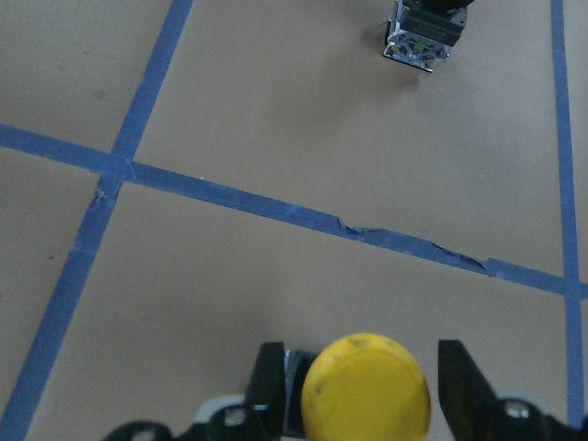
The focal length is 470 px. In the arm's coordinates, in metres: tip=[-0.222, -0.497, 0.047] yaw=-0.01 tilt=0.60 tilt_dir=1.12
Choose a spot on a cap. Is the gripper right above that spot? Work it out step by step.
Cap: at (366, 388)
Where the gripper would land: (360, 367)
Offset right in the picture ≈ -0.006 m
Offset up in the picture ≈ -0.007 m
Picture right, in the arm's axes = (cos(yaw), sin(yaw)) = (cos(-0.01), sin(-0.01)) = (1.000, -0.010)
Picture up, in the arm's axes = (-sin(yaw), cos(yaw)) = (0.010, 1.000)
Move = offset right × picture right + offset up × picture up = -0.006 × (1.000, -0.010) + (-0.007) × (0.010, 1.000) = (-0.006, -0.007) m
Target = tip + move = (-0.222, -0.497) + (-0.006, -0.007) = (-0.228, -0.504) m
Length of the move = √((-0.006)² + (-0.007)²) = 0.009 m
Lined up (within 0.02 m)? 0.009 < 0.02, so yes
